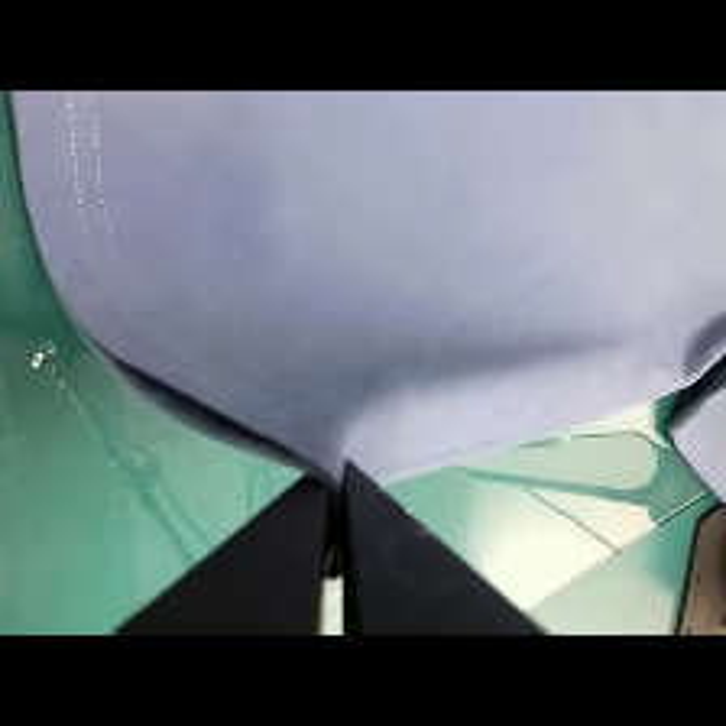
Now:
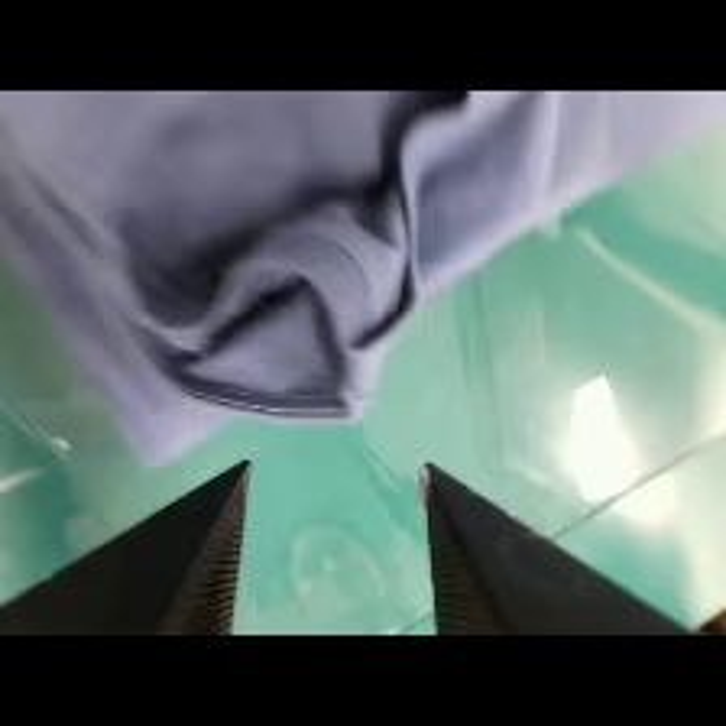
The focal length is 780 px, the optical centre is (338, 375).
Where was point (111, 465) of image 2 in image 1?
[83, 403]
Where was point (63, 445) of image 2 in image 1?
[32, 355]
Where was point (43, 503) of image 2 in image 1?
out of view
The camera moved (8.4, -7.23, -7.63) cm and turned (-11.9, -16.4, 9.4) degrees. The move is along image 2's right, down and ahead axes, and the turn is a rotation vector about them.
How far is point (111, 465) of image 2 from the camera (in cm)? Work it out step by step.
Match in image 1: (83, 403)
Lens distortion: small
Corrected for the turn = (83, 403) rotated by (11.9, 16.4, -9.4) degrees = (308, 264)
Shift in y = 264 - 465 = -201 px
Pixels from centre = 264 - 375 = -111 px
Depth = (focal length * move down - pixels from centre * move ahead) / shift = (780 * (-7.23) - (-111) * (-7.63)) / (-201) = (-5639.4 - 846.93) / (-201) = -6486.33 / (-201) = 32.3 cm
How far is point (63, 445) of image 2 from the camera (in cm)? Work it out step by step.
Match in image 1: (32, 355)
Lens distortion: small
Corrected for the turn = (32, 355) rotated by (11.9, 16.4, -9.4) degrees = (253, 227)
Shift in y = 227 - 445 = -218 px
Pixels from centre = 227 - 375 = -148 px
Depth = (focal length * move down - pixels from centre * move ahead) / shift = (780 * (-7.23) - (-148) * (-7.63)) / (-218) = (-5639.4 - 1129.24) / (-218) = -6768.64 / (-218) = 31.0 cm
